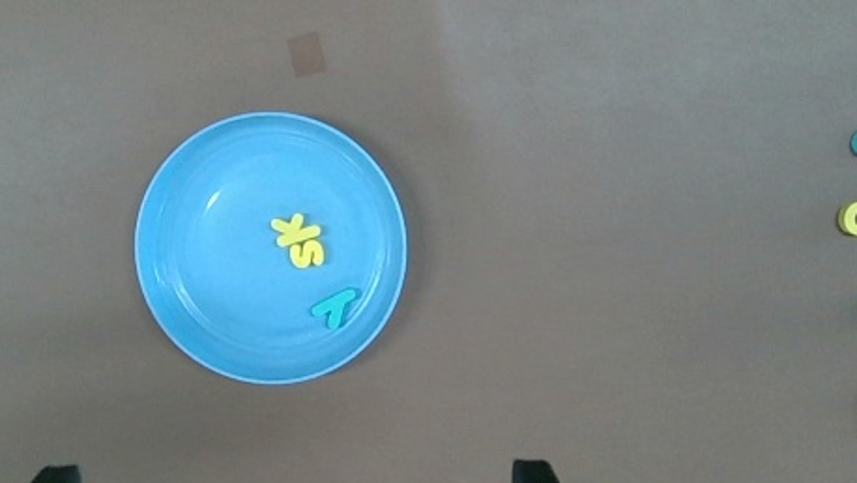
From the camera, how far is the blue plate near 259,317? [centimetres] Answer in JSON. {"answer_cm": 55}
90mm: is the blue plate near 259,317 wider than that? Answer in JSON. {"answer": true}
